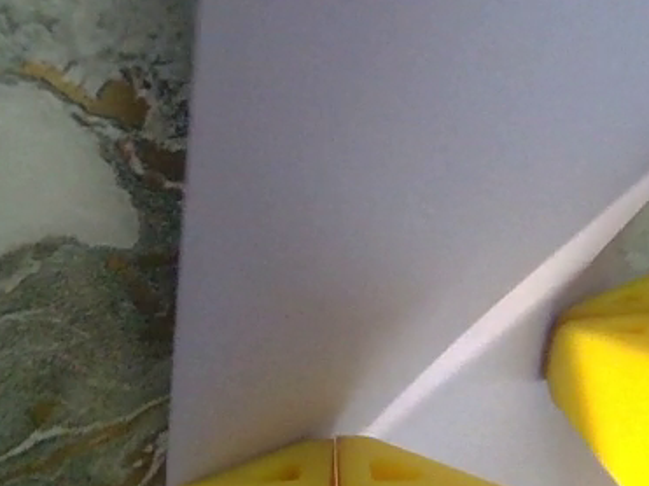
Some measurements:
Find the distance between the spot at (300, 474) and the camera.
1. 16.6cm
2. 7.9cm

2

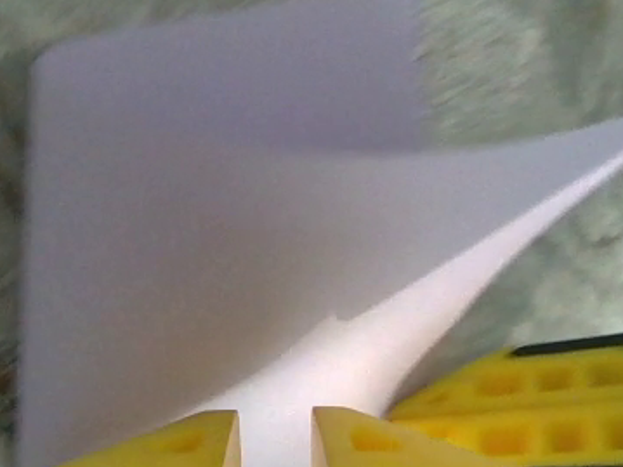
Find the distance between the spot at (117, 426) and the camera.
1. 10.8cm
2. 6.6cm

1

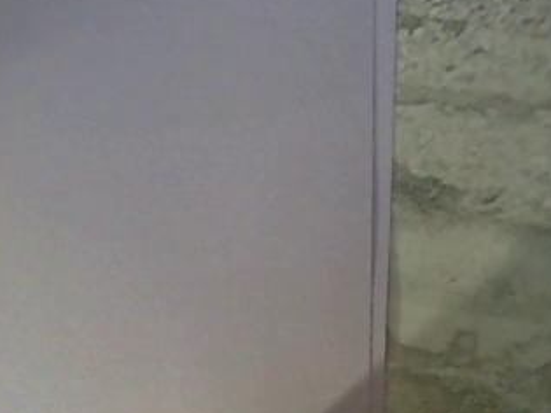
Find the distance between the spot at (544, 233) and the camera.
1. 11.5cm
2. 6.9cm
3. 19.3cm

2

